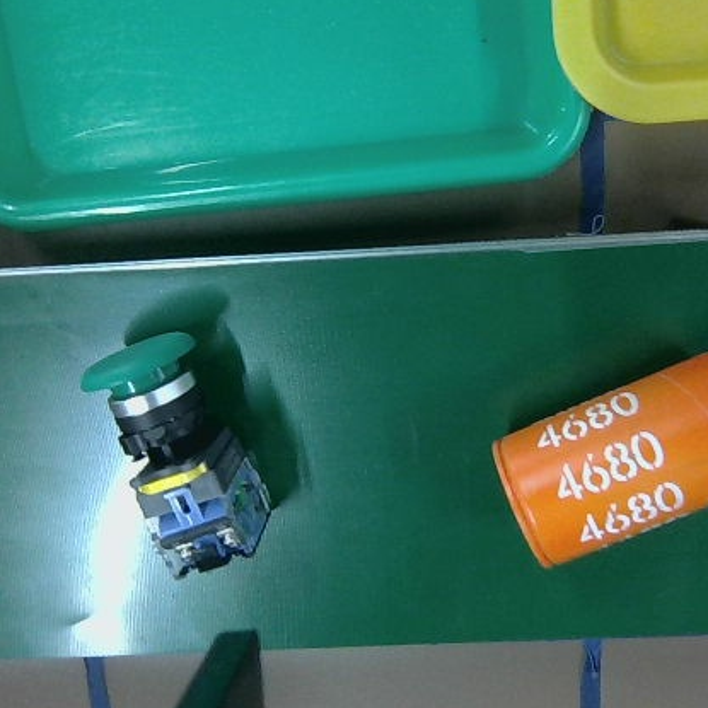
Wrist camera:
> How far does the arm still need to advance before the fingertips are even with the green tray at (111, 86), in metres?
Looks like 0.180 metres.
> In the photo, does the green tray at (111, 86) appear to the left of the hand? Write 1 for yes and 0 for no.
1
